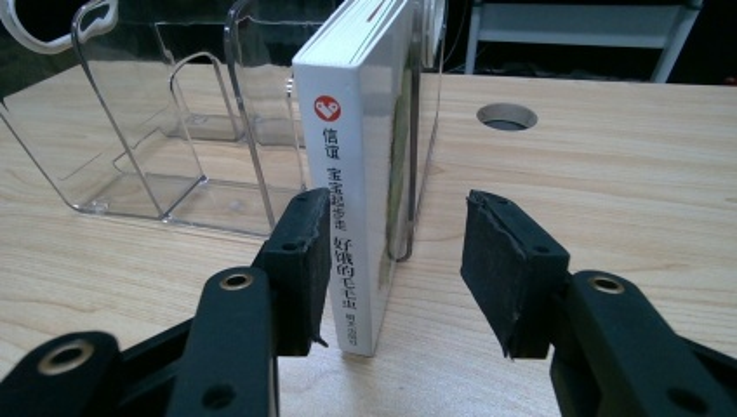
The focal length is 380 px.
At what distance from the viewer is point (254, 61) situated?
0.174m

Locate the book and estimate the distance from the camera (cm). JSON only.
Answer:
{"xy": [365, 174], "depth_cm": 9.1}

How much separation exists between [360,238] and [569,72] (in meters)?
2.001

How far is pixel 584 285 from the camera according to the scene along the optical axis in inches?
2.72

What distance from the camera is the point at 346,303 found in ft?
0.442

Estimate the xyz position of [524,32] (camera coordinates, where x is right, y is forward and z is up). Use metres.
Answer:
(0.632, 1.509, 0.716)

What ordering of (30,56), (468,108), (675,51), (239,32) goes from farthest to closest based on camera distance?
(675,51), (468,108), (30,56), (239,32)

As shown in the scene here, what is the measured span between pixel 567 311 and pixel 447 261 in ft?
0.451

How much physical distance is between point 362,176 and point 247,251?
0.155 meters

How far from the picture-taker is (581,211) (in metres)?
0.231

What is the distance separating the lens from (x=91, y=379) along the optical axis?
5.0 centimetres

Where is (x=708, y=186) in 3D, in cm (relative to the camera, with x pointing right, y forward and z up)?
(21.9, 24.0, 1.5)

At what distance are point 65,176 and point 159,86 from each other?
0.094m

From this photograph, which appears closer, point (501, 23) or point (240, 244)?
point (240, 244)

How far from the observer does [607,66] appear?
167.4cm

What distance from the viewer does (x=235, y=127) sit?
308 mm

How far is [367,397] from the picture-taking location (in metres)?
0.157

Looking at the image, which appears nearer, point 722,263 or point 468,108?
point 722,263

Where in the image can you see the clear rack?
[181,113]
